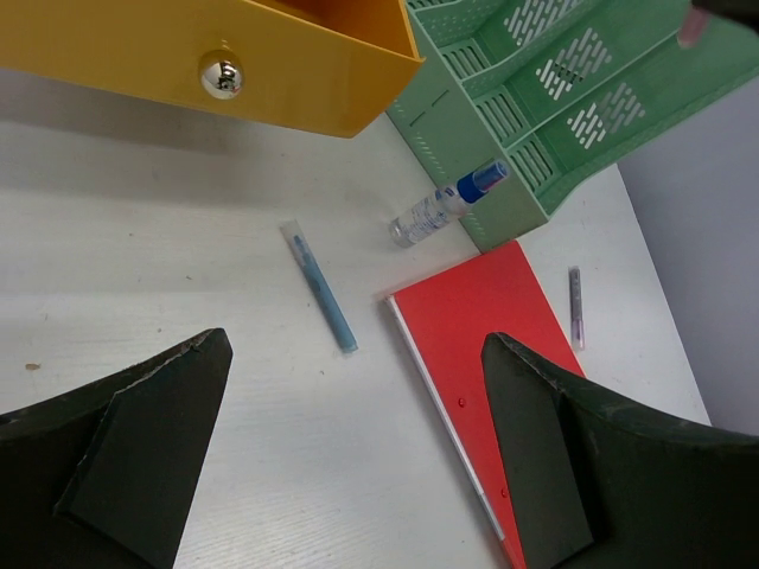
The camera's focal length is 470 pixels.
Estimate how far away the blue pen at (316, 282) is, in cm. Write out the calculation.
Physical span ~ 11.9 cm
Opposite edges: (287, 223), (352, 353)
Apparent span = sqrt((352 - 287)**2 + (353 - 223)**2) = 145 px
Depth = focal length * physical span / apparent span = 470 * 11.9 / 145 = 38.6 cm
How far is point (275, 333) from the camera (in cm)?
35.3
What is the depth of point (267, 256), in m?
0.370
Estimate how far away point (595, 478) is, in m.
0.075
